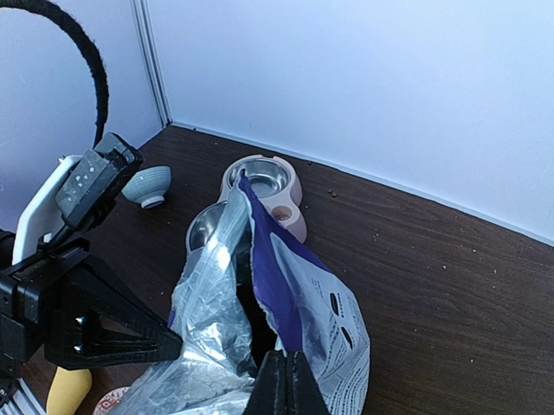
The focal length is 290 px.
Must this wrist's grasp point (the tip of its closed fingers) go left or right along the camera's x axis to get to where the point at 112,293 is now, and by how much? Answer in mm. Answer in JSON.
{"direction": "left", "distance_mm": 100}

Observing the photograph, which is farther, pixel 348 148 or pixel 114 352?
pixel 348 148

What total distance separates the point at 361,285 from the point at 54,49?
781mm

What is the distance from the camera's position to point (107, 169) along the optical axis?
12.8 cm

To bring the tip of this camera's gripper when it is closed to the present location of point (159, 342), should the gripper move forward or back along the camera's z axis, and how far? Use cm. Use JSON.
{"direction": "forward", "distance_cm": 5.8}

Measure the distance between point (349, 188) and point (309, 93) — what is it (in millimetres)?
216

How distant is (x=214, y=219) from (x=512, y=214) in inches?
24.35

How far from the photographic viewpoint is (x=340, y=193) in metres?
0.586

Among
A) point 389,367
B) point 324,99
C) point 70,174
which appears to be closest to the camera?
point 70,174

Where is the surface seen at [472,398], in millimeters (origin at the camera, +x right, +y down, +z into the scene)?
(269, 272, 290)

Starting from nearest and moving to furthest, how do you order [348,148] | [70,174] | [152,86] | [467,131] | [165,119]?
1. [70,174]
2. [467,131]
3. [348,148]
4. [152,86]
5. [165,119]

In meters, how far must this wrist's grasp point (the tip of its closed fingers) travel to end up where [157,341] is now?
0.099

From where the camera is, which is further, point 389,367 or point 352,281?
point 352,281

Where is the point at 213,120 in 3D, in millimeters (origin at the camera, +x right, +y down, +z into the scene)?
(-185, -231, 764)

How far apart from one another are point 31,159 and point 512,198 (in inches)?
41.67

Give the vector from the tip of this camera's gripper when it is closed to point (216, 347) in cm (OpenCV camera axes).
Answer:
(-3.8, 2.5, 5.6)

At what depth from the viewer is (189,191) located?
59.8 cm

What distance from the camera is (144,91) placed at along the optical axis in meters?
0.742

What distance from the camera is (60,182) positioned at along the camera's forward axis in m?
0.124

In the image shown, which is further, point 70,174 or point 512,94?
point 512,94

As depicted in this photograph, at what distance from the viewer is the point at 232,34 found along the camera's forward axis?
0.566 meters

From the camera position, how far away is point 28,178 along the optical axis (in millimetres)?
495

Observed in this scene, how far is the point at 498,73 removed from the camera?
0.369 meters

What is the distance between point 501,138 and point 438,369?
0.420 meters

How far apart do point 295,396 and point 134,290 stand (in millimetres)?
450

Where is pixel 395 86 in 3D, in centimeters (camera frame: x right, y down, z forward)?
(21.1, -22.2, 48.6)

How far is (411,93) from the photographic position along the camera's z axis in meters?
0.479
